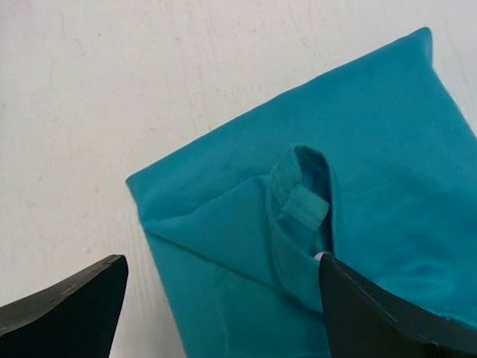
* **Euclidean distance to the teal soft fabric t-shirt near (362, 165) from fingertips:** 10.6cm
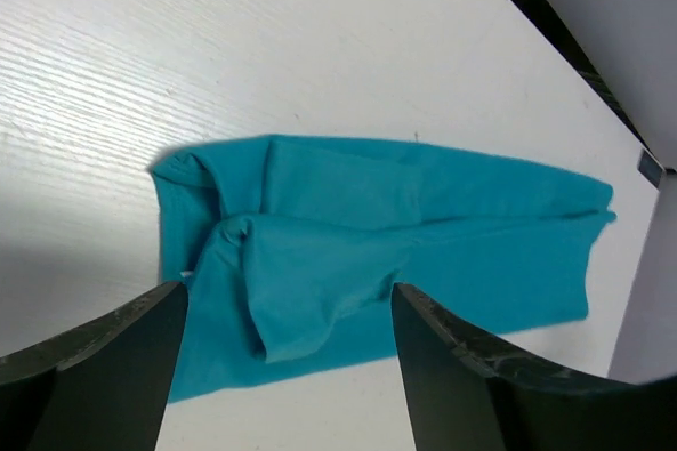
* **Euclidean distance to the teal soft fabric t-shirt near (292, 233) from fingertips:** 14.4cm
